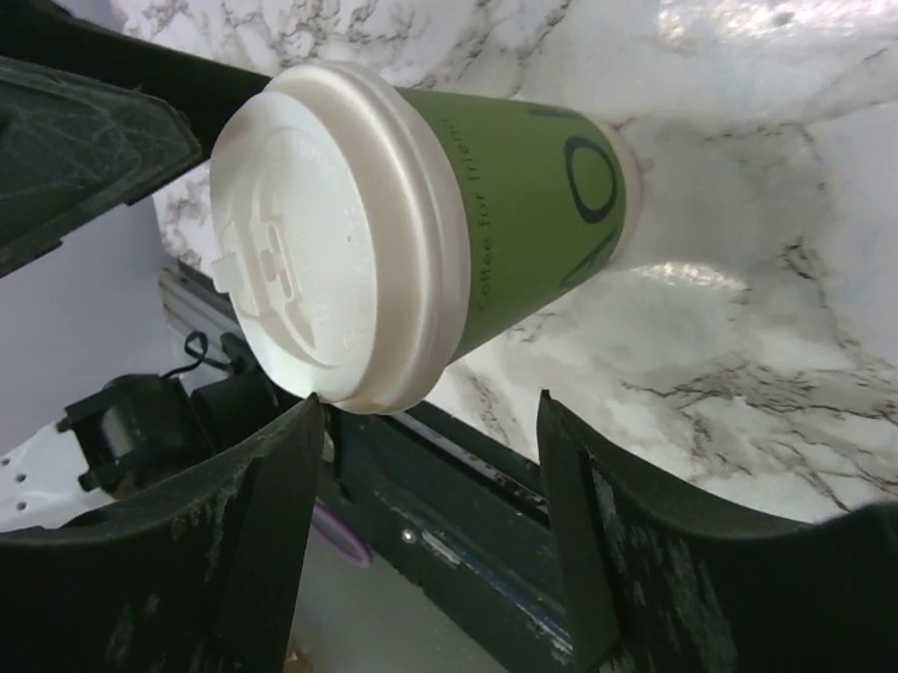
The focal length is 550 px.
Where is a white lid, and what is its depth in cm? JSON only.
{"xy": [344, 265], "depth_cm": 12.1}
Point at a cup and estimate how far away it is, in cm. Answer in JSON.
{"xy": [397, 223], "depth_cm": 11.2}
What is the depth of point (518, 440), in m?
0.28
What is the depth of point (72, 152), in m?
0.11
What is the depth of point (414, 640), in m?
0.42
